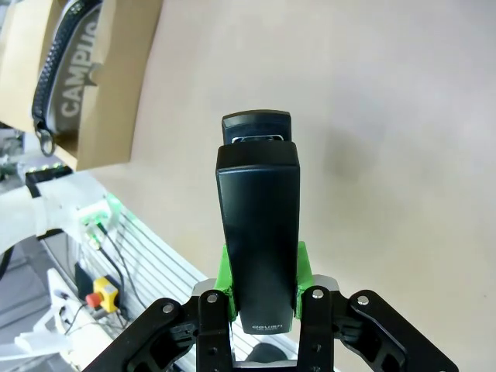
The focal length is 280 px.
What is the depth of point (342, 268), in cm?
25.7
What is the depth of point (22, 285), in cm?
240.9
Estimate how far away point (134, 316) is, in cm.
70.3
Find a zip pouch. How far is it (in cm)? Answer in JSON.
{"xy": [75, 87], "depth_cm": 33.7}
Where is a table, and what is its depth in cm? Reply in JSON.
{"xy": [364, 117], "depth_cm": 22.0}
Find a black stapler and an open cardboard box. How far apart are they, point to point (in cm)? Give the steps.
Black stapler: pixel (257, 186), depth ≈ 9.6 cm
Open cardboard box: pixel (117, 85), depth ≈ 29.8 cm
Offset in the image plane ≈ 20.3 cm
Depth offset = 29.8 - 9.6 = 20.2 cm
Straight-line distance = √(offset in the image plane² + depth offset²) = √(20.3² + 20.2²) = 28.6 cm
